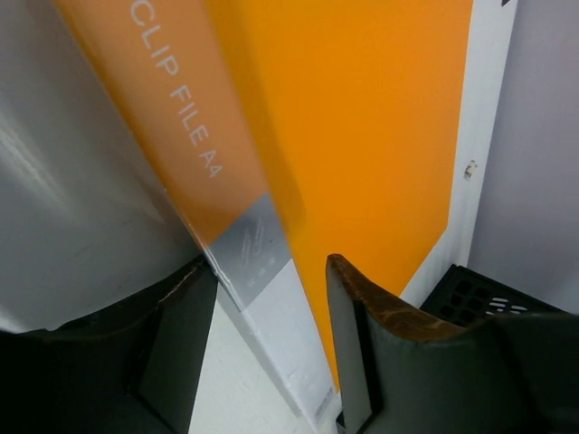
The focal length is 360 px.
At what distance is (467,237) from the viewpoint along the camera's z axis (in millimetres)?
478

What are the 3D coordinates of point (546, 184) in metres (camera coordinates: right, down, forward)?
(0.297, -0.040, 0.395)

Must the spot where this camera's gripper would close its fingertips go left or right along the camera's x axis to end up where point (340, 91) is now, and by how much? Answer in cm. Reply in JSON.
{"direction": "right", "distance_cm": 3.3}

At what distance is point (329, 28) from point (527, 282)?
520 mm

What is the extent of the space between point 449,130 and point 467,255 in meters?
0.294

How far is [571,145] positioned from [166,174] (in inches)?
16.17

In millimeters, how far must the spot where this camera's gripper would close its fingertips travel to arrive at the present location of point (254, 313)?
28

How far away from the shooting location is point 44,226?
10.0 cm

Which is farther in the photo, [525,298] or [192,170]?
[525,298]

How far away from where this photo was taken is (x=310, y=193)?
0.180 meters

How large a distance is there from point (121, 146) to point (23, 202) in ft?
0.099

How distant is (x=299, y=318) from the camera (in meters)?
0.195

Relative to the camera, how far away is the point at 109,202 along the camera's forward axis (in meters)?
0.111

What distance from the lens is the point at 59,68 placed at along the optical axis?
0.089 m

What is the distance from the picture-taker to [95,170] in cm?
10.5

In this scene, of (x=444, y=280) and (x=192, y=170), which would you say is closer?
(x=192, y=170)

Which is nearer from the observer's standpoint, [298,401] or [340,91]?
[340,91]

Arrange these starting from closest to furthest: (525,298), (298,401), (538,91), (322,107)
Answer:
(322,107), (298,401), (538,91), (525,298)

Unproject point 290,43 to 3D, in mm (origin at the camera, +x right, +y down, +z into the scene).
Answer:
(3, -69, 138)

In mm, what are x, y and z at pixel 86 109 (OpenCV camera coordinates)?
(-54, -31, 97)

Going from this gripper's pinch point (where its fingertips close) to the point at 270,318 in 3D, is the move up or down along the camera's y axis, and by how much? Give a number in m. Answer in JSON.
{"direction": "down", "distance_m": 0.031}

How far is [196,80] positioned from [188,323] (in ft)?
0.231

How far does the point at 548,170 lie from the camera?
38.3cm

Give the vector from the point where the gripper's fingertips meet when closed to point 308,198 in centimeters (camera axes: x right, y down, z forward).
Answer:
(1.9, -2.8, 3.1)

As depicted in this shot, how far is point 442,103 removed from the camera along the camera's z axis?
262 mm

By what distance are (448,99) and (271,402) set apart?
255mm

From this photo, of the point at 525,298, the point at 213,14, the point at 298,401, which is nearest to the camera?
the point at 213,14
